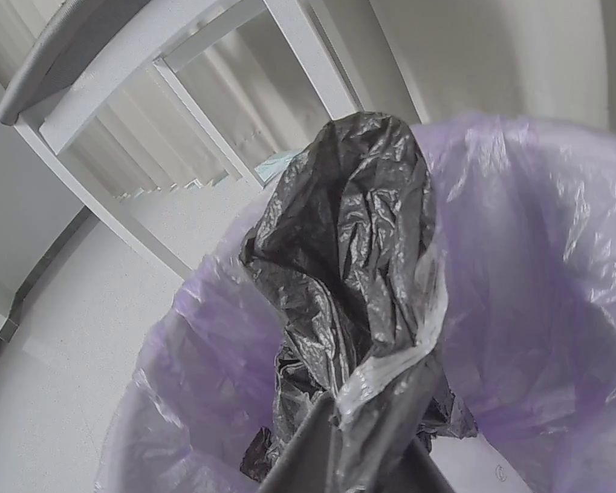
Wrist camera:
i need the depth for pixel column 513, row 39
Around 11.6 inches.
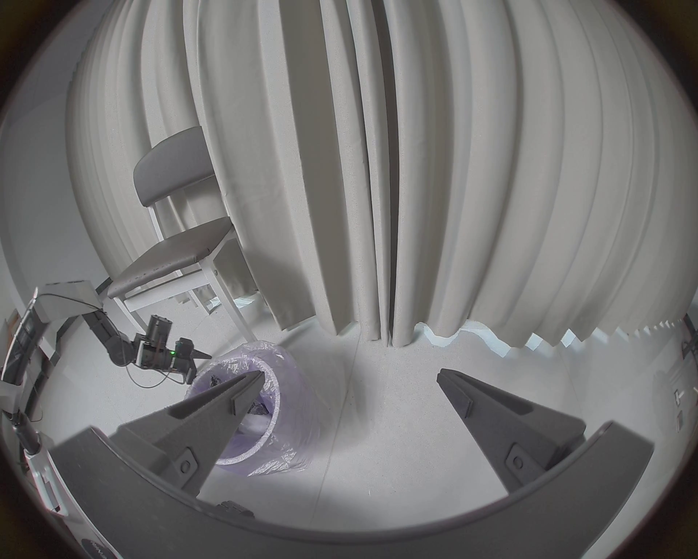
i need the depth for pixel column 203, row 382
Around 12.7 inches.
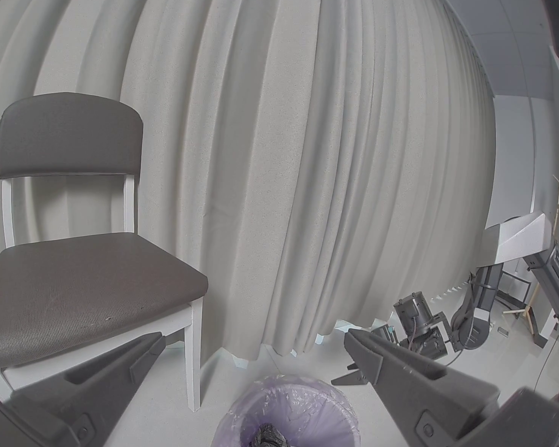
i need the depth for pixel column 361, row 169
Around 23.3 inches.
